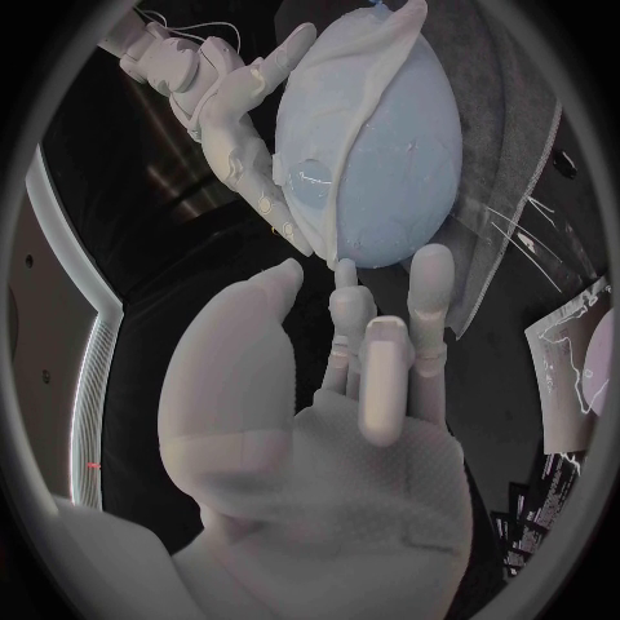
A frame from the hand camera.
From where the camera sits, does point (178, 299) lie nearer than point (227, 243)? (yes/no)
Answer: yes
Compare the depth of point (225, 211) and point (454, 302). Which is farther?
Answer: From the camera's viewpoint, the farther of point (225, 211) and point (454, 302) is point (225, 211).
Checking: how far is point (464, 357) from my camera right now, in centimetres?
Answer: In camera coordinates, point (464, 357) has a depth of 17.7 centimetres.
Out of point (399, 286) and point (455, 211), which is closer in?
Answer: Measured from the camera, the closer of point (399, 286) and point (455, 211) is point (455, 211).
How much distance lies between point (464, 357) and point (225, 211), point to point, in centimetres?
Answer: The distance separating point (464, 357) and point (225, 211) is roughly 133.2 centimetres.
